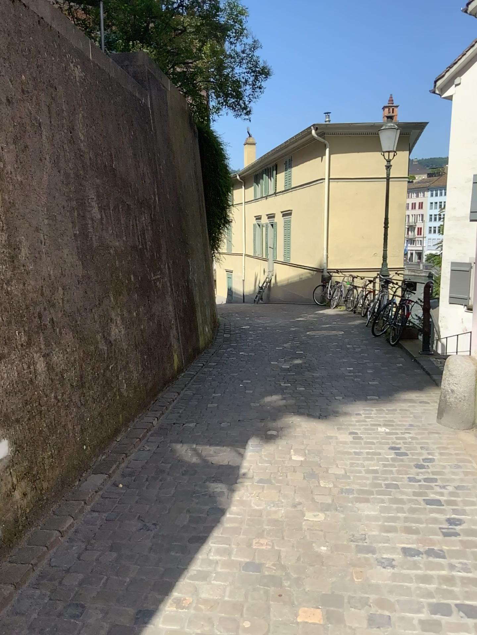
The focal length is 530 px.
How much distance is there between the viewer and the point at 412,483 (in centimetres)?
315

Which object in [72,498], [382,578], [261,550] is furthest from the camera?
[72,498]

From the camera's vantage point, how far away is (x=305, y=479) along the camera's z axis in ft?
10.7

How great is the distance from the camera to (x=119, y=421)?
4.09 metres

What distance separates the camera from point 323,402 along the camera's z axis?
4.97 metres

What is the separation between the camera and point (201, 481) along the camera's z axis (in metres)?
3.26

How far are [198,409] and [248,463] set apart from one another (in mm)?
1381

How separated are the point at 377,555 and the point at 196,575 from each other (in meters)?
0.83

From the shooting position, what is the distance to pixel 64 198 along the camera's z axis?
3.37 m

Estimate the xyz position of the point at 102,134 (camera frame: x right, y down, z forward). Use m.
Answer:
(-1.09, -1.44, 4.20)

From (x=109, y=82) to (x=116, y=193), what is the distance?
3.34ft

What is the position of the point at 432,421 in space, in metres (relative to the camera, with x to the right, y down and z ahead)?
(1.54, 0.85, 4.24)

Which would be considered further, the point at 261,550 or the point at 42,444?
the point at 42,444

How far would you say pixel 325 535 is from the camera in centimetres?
260

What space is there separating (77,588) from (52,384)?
1.11 m

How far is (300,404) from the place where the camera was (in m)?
4.91

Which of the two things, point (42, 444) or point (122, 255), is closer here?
point (42, 444)

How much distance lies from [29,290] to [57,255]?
17.0 inches

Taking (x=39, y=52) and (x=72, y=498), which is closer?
(x=72, y=498)

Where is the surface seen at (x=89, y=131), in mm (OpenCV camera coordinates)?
(-1109, -1363, 3910)

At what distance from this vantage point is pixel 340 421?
434 centimetres

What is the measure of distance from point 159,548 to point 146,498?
545 mm

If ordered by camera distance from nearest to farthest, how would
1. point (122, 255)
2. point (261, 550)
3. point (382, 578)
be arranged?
point (382, 578) → point (261, 550) → point (122, 255)
